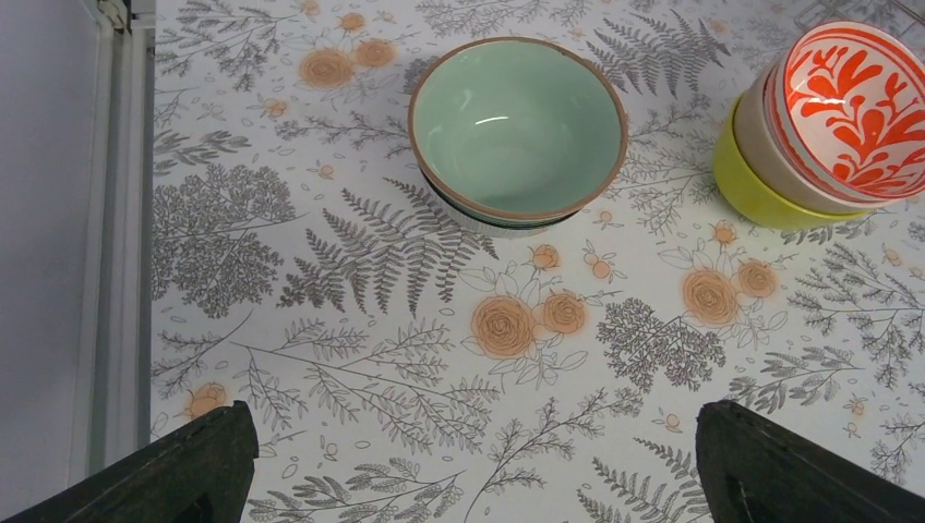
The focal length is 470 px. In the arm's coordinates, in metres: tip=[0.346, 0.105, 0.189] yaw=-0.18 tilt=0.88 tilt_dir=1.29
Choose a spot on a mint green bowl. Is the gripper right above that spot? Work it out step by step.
Mint green bowl: at (515, 111)
Going straight down, the gripper lands at: (432, 463)
Gap right in the picture ~ 0.044 m
Gap up in the picture ~ 0.203 m
Picture right, in the arm's axes = (cos(yaw), sin(yaw)) = (cos(-0.18), sin(-0.18)) = (0.984, -0.179)
Picture up, in the arm's axes = (-sin(yaw), cos(yaw)) = (0.179, 0.984)
Move = gap right * picture right + gap up * picture up = 0.044 * (0.984, -0.179) + 0.203 * (0.179, 0.984) = (0.080, 0.192) m
Goal = tip + move = (0.346, 0.105) + (0.080, 0.192) = (0.426, 0.297) m
Distance to move = sqrt(0.080**2 + 0.192**2) = 0.208 m
Lined up (within 0.02 m)? 0.208 >= 0.02, so no
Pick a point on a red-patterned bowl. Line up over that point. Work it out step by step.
Red-patterned bowl: at (845, 100)
Going straight down, the gripper lands at: (432, 463)
Gap right in the picture ~ 0.273 m
Gap up in the picture ~ 0.227 m
Picture right, in the arm's axes = (cos(yaw), sin(yaw)) = (cos(-0.18), sin(-0.18)) = (0.984, -0.179)
Picture up, in the arm's axes = (-sin(yaw), cos(yaw)) = (0.179, 0.984)
Move = gap right * picture right + gap up * picture up = 0.273 * (0.984, -0.179) + 0.227 * (0.179, 0.984) = (0.309, 0.175) m
Goal = tip + move = (0.346, 0.105) + (0.309, 0.175) = (0.655, 0.280) m
Distance to move = sqrt(0.309**2 + 0.175**2) = 0.355 m
Already lined up (within 0.02 m)? 0.355 >= 0.02, so no
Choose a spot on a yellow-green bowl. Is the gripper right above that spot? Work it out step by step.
Yellow-green bowl: at (763, 206)
Going straight down, the gripper lands at: (432, 463)
Gap right in the picture ~ 0.213 m
Gap up in the picture ~ 0.157 m
Picture right, in the arm's axes = (cos(yaw), sin(yaw)) = (cos(-0.18), sin(-0.18)) = (0.984, -0.179)
Picture up, in the arm's axes = (-sin(yaw), cos(yaw)) = (0.179, 0.984)
Move = gap right * picture right + gap up * picture up = 0.213 * (0.984, -0.179) + 0.157 * (0.179, 0.984) = (0.238, 0.116) m
Goal = tip + move = (0.346, 0.105) + (0.238, 0.116) = (0.584, 0.221) m
Distance to move = sqrt(0.238**2 + 0.116**2) = 0.265 m
Lined up (within 0.02 m)? 0.265 >= 0.02, so no
